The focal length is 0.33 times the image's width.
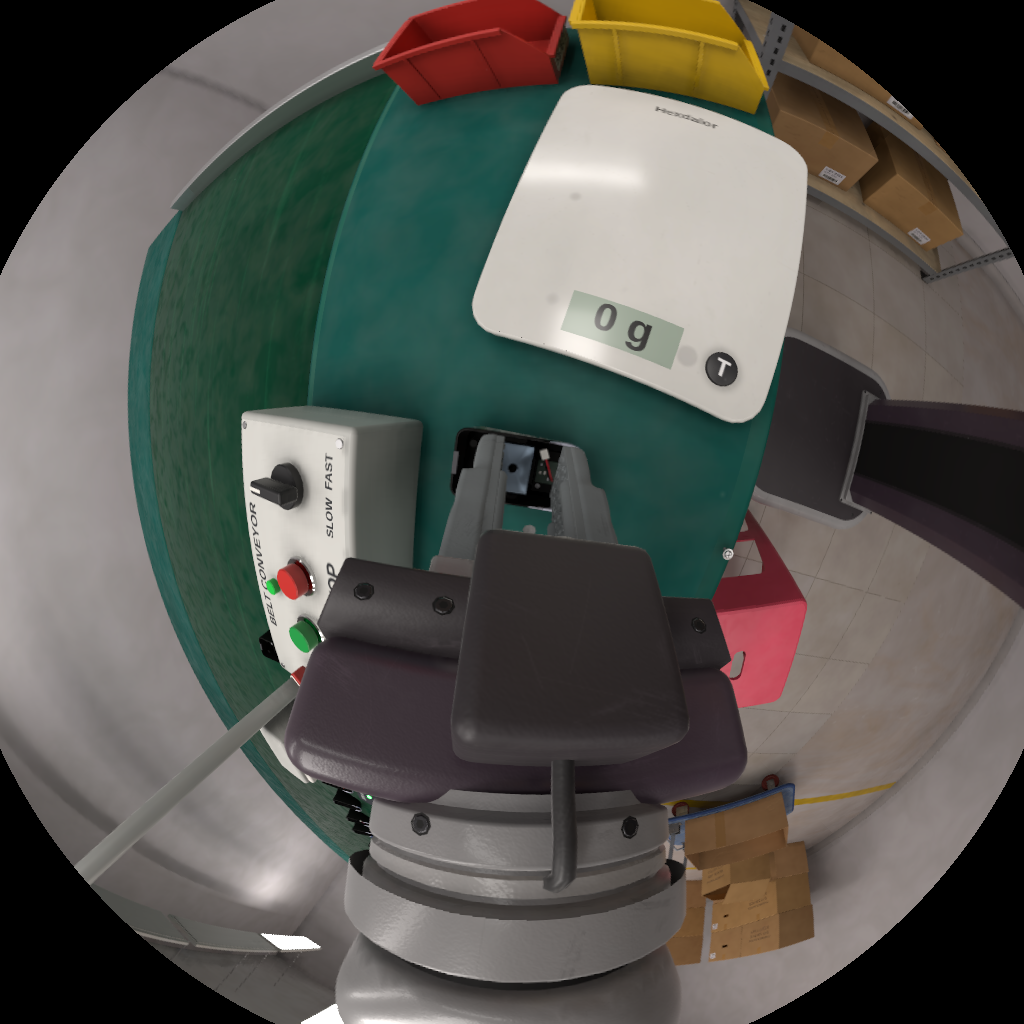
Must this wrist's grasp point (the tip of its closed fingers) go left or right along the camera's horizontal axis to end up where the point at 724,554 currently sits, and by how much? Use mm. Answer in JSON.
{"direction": "right", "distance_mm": 117}

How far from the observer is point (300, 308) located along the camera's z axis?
221mm

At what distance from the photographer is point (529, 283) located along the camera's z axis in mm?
154

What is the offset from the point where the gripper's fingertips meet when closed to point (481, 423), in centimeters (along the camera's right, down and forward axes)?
(-2.7, -3.3, 4.7)

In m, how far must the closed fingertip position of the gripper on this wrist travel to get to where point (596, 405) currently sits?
0.06

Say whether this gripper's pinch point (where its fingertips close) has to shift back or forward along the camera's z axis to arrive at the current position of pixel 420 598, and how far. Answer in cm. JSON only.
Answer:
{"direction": "back", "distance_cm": 8.8}

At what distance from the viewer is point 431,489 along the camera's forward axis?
227mm

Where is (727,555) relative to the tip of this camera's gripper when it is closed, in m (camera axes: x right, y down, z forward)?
(0.118, 0.047, 0.014)

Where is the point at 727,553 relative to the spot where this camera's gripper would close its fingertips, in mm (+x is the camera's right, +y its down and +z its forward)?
(118, 46, 14)

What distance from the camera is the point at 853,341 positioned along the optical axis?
551mm

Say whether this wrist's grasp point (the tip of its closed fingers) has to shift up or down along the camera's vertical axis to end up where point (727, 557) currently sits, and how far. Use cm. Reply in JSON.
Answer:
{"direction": "down", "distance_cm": 4.8}

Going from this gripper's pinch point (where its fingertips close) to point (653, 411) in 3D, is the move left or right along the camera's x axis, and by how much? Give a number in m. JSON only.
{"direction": "right", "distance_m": 0.071}

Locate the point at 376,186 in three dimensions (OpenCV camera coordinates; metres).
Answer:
(-0.110, -0.264, 0.169)

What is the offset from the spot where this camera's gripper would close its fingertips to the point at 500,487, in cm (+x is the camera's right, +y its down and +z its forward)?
(-1.2, 1.3, -3.8)

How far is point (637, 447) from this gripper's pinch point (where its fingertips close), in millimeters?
69

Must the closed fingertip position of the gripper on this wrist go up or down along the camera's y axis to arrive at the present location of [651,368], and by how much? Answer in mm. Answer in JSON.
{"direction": "up", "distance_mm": 51}

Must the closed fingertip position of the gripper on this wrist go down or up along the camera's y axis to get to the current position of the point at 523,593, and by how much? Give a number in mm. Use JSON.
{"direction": "down", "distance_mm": 33}
